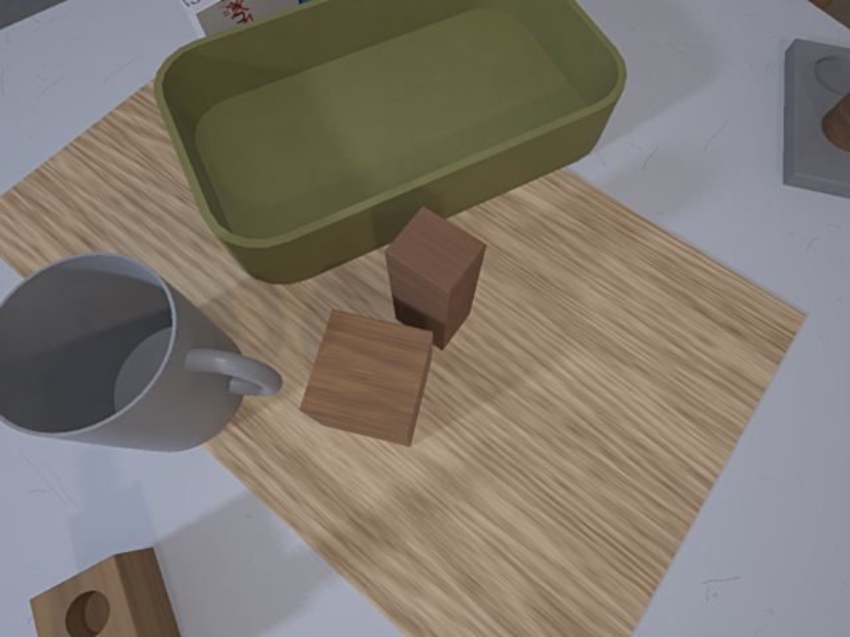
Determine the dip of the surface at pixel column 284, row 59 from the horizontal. 90 degrees
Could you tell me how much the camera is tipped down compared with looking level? 70 degrees
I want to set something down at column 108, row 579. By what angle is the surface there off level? 0 degrees
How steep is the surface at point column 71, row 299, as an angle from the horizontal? 90 degrees
